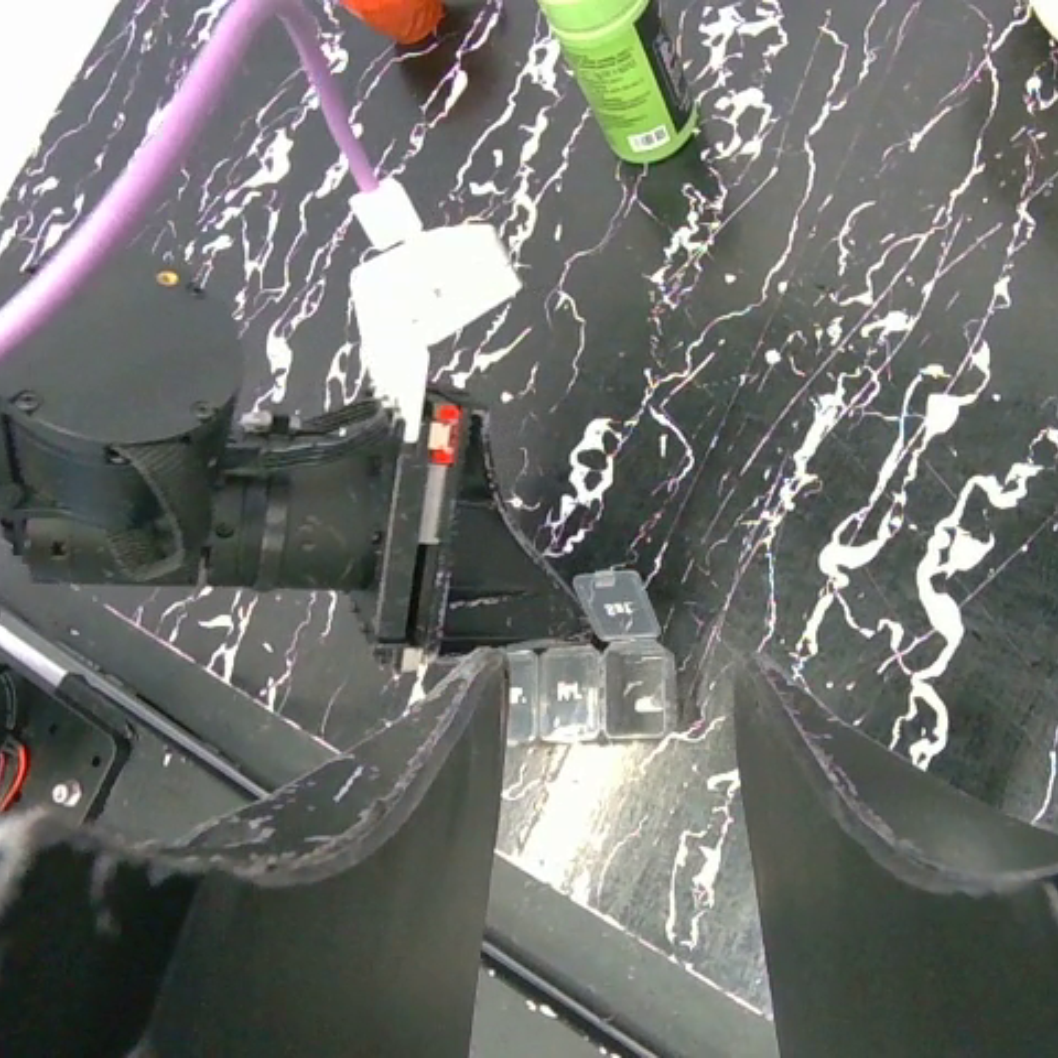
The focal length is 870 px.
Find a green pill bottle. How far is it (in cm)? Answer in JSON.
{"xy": [618, 49], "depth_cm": 37.8}
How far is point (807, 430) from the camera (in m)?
0.384
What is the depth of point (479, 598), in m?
0.334
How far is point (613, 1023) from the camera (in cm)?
35.2
